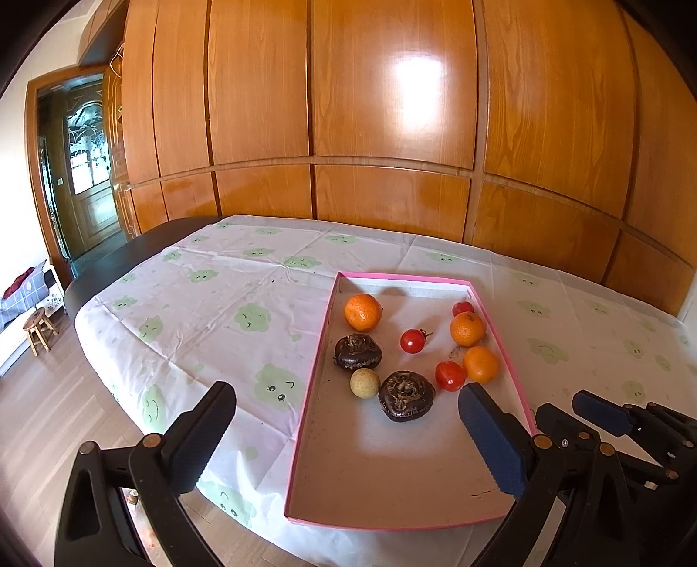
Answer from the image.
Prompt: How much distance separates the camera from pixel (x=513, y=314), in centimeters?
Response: roughly 33.9 cm

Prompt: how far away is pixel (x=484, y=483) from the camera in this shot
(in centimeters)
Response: roughly 15.5 cm

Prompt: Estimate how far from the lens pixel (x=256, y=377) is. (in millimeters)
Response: roughly 252 mm

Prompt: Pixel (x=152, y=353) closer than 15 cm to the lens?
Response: nope

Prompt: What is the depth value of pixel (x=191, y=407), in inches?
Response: roughly 8.5 in

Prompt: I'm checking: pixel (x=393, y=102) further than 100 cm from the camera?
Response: nope

